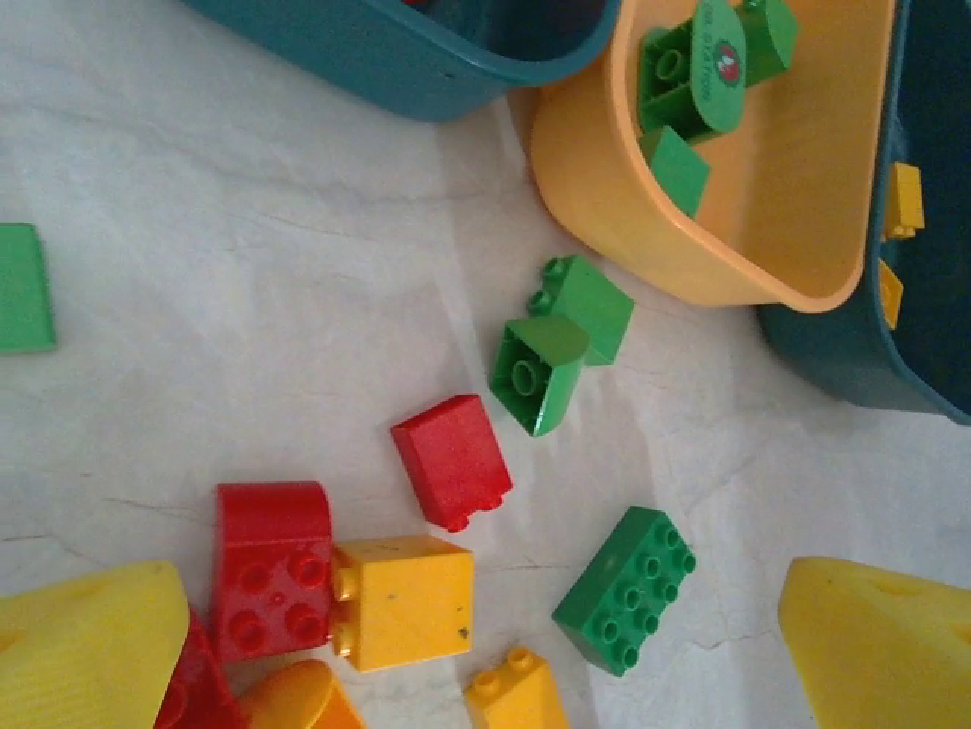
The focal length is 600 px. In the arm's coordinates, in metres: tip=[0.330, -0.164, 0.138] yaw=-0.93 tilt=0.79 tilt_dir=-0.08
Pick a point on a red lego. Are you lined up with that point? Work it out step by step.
Red lego: at (452, 460)
Going straight down, the gripper lands at: (290, 517)
Offset right in the picture ≈ 0.056 m
Offset up in the picture ≈ 0.015 m
Picture right, in the arm's axes = (cos(yaw), sin(yaw)) = (cos(-0.93), sin(-0.93)) = (0.598, -0.802)
Picture up, in the arm's axes = (-sin(yaw), cos(yaw)) = (0.802, 0.598)
Move = offset right * picture right + offset up * picture up = 0.056 * (0.598, -0.802) + 0.015 * (0.802, 0.598) = (0.046, -0.036) m
Target = tip + move = (0.330, -0.164) + (0.046, -0.036) = (0.376, -0.200) m
Distance to move = sqrt(0.046^2 + (-0.036)^2) = 0.058 m
Lined up (within 0.02 m)? 0.058 >= 0.02, so no
